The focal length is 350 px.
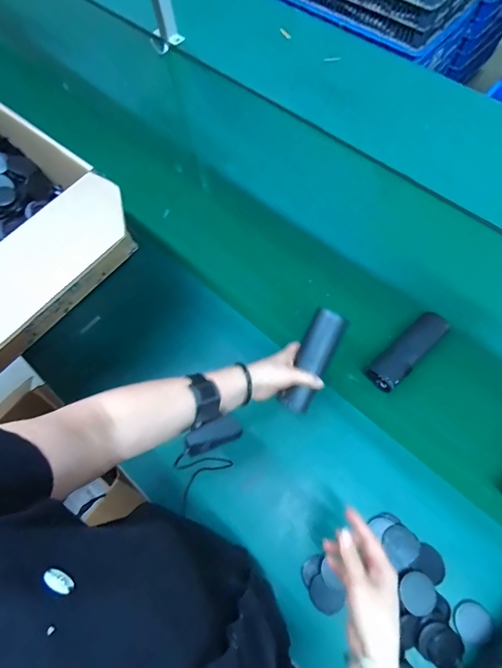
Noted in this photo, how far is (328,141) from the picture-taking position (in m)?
1.309

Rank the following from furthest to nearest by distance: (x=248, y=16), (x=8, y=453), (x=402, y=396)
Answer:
(x=248, y=16) > (x=402, y=396) > (x=8, y=453)

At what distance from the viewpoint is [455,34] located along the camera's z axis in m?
1.467

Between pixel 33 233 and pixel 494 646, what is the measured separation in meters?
0.870

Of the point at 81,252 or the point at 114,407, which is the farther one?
the point at 81,252

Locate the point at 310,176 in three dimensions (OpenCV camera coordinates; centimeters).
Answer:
(24.1, -64.3, 141.2)

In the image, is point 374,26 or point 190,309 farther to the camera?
point 374,26

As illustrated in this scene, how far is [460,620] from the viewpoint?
0.499 m

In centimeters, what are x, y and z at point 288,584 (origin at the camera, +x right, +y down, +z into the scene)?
(5.6, 37.9, 52.1)

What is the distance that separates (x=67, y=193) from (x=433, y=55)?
5.566 feet

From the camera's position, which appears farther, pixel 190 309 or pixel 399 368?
pixel 190 309

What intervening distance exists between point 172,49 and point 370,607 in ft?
4.541

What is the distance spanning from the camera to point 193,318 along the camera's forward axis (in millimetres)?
797

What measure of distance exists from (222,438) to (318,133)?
1.272 metres

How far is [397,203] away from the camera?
1.325m

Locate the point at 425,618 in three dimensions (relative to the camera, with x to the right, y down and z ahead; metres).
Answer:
(0.241, 0.396, 0.480)

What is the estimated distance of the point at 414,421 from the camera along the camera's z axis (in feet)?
2.073

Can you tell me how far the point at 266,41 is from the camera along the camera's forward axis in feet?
3.529

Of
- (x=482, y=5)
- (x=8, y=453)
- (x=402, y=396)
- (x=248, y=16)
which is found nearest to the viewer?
(x=8, y=453)

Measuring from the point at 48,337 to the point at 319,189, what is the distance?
3.827ft

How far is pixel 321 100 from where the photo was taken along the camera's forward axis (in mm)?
1202

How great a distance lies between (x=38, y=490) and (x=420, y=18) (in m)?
1.706

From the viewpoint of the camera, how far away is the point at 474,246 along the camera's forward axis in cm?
118.9
